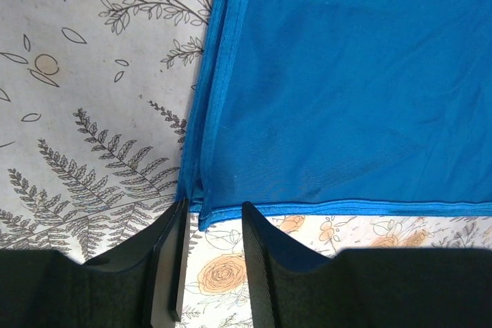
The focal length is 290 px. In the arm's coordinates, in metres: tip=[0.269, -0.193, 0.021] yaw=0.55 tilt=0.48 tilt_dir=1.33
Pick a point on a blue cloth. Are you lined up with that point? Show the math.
Blue cloth: at (348, 123)
Going straight down, the gripper lands at: (208, 194)
Gap right in the image ≈ 0.086 m
Gap up in the image ≈ 0.028 m
Image right, in the arm's axes = (cos(yaw), sin(yaw)) = (cos(0.55), sin(0.55)) = (0.853, 0.523)
Image up, in the arm's axes = (-sin(yaw), cos(yaw)) = (-0.523, 0.853)
Move = gap right * image right + gap up * image up = 0.086 * (0.853, 0.523) + 0.028 * (-0.523, 0.853) = (0.059, 0.069) m
Target = tip + move = (0.269, -0.193) + (0.059, 0.069) = (0.328, -0.124) m
Distance to move = sqrt(0.059^2 + 0.069^2) = 0.091 m
Lined up (within 0.02 m)? 0.091 >= 0.02, so no
